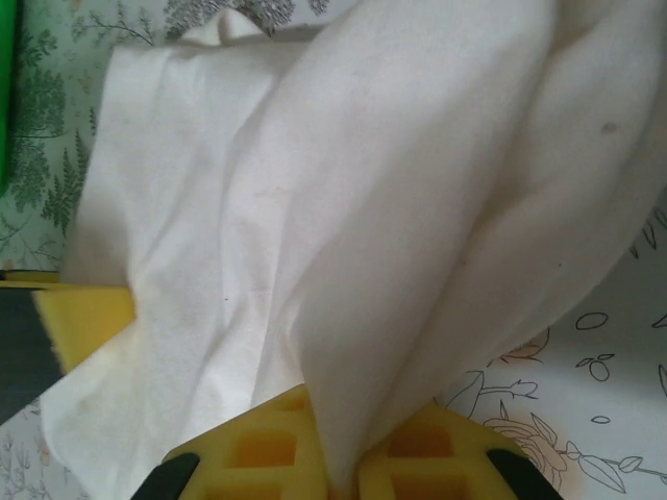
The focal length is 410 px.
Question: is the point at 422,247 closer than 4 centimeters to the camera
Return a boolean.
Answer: false

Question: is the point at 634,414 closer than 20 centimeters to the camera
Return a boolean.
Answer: true

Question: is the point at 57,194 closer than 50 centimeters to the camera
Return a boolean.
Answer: true

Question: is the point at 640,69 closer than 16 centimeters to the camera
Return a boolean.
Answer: true

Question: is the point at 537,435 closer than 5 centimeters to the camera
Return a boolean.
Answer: false

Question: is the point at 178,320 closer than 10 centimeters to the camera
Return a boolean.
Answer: false

